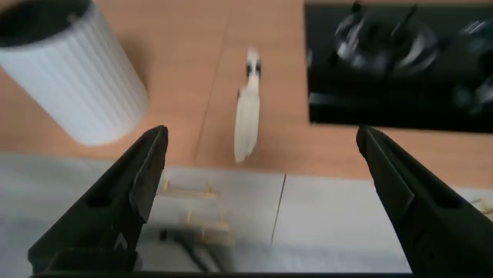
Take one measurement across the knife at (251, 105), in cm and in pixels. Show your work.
Physical size ≈ 3.8 cm
Edge pixels: (238, 104), (259, 106)
Size in pixels = √((259 − 238)² + (106 − 104)²) = 21 px
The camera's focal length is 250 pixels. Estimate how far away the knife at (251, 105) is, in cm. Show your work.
Distance from the camera = focal length × physical size ÷ size in pixels = 250 × 3.8 ÷ 21 = 45.2 cm
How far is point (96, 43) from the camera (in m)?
0.342
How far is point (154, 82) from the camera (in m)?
0.503
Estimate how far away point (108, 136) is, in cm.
42.5
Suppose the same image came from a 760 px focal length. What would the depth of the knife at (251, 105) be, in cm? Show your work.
Distance from the camera = focal length × physical size ÷ size in pixels = 760 × 3.8 ÷ 21 = 137.5 cm
